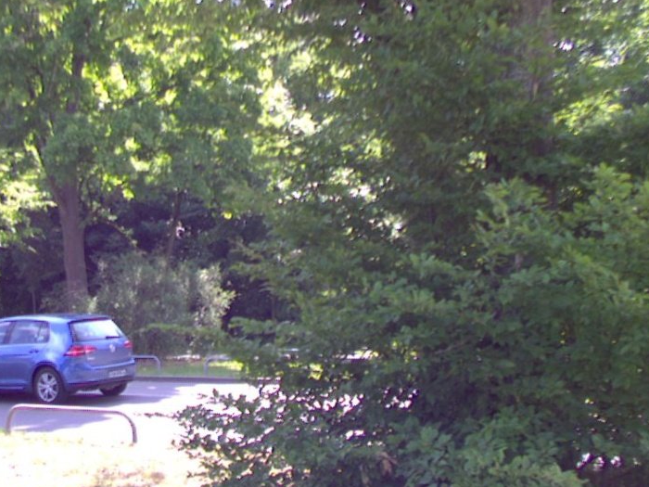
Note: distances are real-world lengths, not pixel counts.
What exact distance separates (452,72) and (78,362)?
10301 mm

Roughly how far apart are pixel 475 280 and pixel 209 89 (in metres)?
2.05

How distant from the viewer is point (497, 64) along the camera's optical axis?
4667 mm

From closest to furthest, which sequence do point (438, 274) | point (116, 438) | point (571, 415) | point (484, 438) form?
point (484, 438) → point (571, 415) → point (438, 274) → point (116, 438)

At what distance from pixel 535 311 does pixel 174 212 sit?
38.3 m

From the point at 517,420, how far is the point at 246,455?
3.79 metres

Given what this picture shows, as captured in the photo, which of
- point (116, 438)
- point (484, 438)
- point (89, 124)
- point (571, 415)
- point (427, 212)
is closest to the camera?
point (484, 438)

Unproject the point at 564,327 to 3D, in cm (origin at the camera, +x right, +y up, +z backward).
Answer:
(98, -36, -425)

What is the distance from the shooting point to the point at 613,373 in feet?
14.0

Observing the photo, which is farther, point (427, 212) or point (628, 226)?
point (427, 212)

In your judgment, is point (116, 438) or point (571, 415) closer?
point (571, 415)

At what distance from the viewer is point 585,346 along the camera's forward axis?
454 cm

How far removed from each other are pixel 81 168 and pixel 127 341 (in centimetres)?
1499

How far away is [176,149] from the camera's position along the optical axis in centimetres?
2694

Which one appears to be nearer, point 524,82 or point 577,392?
point 577,392

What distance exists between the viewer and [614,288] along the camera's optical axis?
4004 mm

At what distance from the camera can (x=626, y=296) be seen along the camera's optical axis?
4099mm

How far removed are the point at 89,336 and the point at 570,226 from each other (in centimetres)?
1076

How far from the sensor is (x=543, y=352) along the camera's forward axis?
14.0 feet

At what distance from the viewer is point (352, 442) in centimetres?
475

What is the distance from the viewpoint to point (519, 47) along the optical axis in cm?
455

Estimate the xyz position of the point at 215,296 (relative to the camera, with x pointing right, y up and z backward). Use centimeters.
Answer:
(-305, -141, -2580)

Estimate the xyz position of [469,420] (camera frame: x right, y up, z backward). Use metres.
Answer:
(0.66, -0.83, -4.63)
